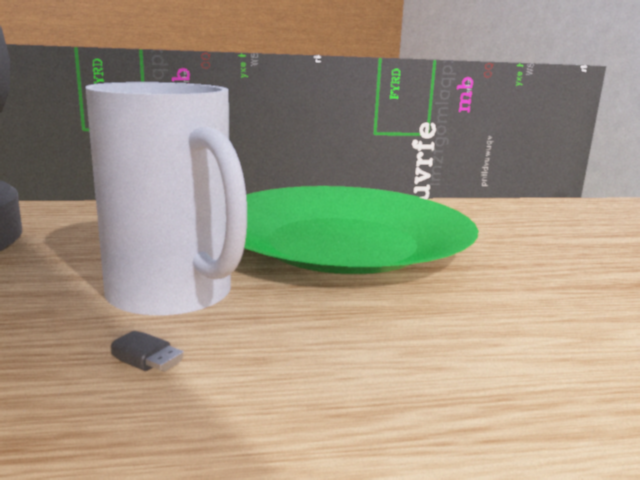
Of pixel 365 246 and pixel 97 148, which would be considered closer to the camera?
pixel 97 148

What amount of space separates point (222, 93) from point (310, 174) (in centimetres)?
45.6

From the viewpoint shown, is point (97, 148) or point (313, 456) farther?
point (97, 148)

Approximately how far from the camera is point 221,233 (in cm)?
31.2

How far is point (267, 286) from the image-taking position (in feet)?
1.12

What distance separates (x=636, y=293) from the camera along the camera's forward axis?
1.163 ft

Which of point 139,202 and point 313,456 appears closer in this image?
point 313,456

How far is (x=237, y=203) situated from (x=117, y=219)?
6.9 centimetres

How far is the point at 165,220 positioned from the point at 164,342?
6.3 cm

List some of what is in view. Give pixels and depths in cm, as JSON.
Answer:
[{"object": "plug", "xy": [145, 351], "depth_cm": 25.0}]

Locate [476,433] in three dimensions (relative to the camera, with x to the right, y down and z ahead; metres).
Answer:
(0.060, 0.074, 0.220)

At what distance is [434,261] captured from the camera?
393 millimetres

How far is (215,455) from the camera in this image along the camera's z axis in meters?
0.20

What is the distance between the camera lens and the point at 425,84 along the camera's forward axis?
731 millimetres

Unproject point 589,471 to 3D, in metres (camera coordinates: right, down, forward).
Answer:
(0.094, 0.081, 0.203)

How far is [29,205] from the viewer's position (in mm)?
481

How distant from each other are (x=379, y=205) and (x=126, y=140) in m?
0.25

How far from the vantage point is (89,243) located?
1.314 ft
